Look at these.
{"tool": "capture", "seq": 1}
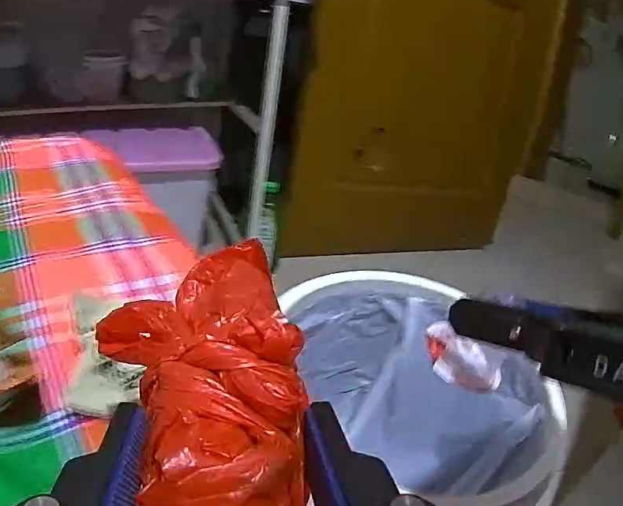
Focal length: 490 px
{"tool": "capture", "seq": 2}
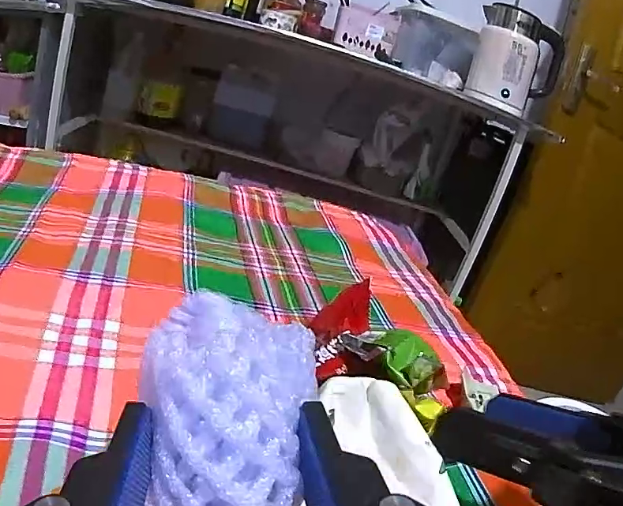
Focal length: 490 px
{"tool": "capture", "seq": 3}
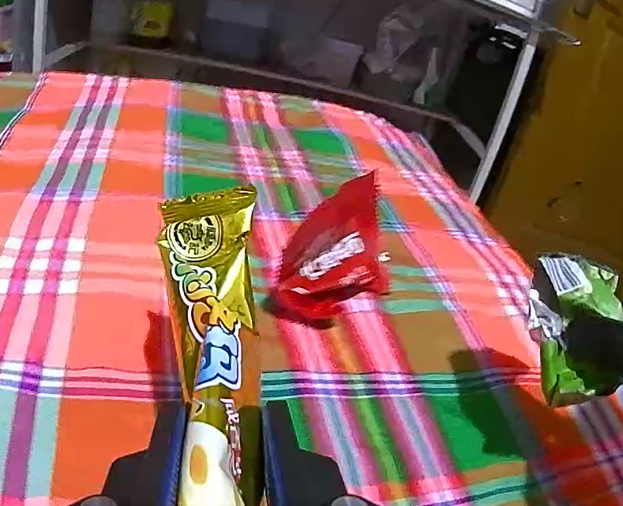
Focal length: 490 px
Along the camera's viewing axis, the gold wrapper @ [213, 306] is 5.1 inches out.
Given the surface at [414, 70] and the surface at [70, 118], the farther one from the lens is the surface at [414, 70].
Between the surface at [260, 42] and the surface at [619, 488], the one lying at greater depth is the surface at [260, 42].
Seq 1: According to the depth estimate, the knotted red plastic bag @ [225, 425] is 4.0 inches from the camera.
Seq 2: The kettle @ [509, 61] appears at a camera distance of 36.5 inches.
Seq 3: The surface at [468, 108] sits 48.6 inches from the camera.
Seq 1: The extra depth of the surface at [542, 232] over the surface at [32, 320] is 69.4 inches.
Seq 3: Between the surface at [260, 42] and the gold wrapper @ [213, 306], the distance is 45.5 inches.
